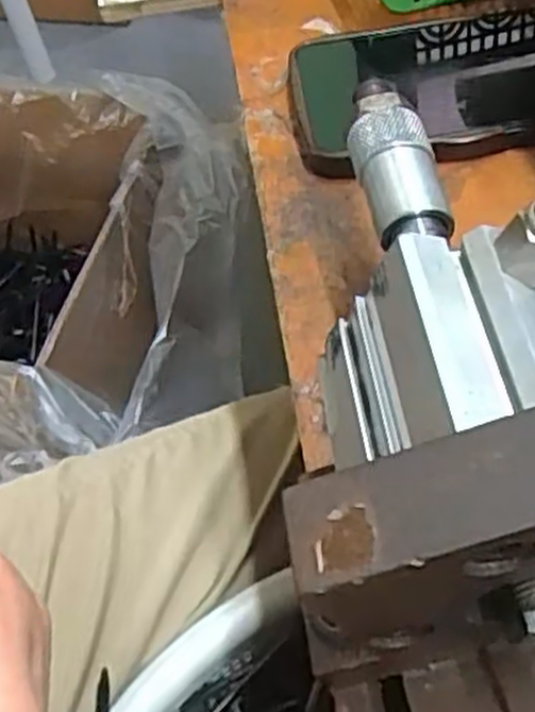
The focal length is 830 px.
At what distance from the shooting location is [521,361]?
0.17 metres

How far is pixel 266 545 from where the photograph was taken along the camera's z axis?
0.44m

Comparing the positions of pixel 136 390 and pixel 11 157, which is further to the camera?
pixel 11 157

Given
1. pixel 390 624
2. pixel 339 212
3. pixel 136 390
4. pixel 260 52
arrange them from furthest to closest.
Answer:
pixel 136 390 > pixel 260 52 > pixel 339 212 > pixel 390 624

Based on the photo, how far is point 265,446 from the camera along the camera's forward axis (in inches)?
18.15

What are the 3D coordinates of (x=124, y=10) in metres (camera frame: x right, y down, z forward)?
(-0.077, -0.184, 0.421)

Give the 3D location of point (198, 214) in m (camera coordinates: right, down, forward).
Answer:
(-0.054, -0.112, 0.645)

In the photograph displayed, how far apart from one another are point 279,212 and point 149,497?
17.6 centimetres

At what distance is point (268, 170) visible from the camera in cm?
33.4

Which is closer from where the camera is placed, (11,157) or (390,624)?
(390,624)

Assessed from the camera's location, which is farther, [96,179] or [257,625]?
[96,179]

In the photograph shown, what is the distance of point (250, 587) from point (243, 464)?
0.06 m

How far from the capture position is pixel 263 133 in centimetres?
34.5

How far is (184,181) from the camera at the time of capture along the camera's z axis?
2.175 ft

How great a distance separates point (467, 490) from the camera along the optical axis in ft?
0.49

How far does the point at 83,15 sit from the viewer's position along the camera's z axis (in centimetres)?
155.2

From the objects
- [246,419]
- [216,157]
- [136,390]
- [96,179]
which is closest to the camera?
[246,419]

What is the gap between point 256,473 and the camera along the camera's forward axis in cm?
45.4

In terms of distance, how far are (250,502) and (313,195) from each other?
0.607 ft

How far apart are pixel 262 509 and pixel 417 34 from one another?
249mm

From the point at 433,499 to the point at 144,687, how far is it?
0.964 feet

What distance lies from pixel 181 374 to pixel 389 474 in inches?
17.41

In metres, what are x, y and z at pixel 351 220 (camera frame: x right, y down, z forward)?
(0.032, -0.052, 0.314)
